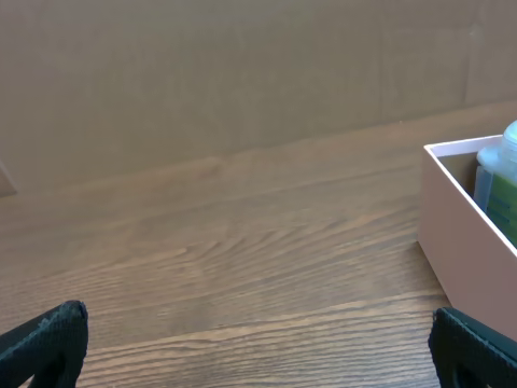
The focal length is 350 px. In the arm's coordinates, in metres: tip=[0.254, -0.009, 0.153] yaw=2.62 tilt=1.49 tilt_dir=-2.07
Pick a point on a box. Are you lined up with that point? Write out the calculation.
Box: at (495, 289)
Where the gripper would land if lowered straight down: below the picture
Gap right in the picture: about 0.124 m
Gap up in the picture: about 0.083 m
Picture right, in the arm's axes = (cos(yaw), sin(yaw)) = (cos(2.62), sin(2.62)) = (-0.867, 0.498)
Picture up, in the arm's axes = (-sin(yaw), cos(yaw)) = (-0.498, -0.867)
Move = gap right * picture right + gap up * picture up = 0.124 * (-0.867, 0.498) + 0.083 * (-0.498, -0.867) = (-0.149, -0.010) m
Goal = tip + move = (0.254, -0.009) + (-0.149, -0.010) = (0.105, -0.019) m
Distance to move = sqrt((-0.149)^2 + (-0.010)^2) = 0.149 m
Lined up (within 0.02 m)? 0.149 >= 0.02, so no
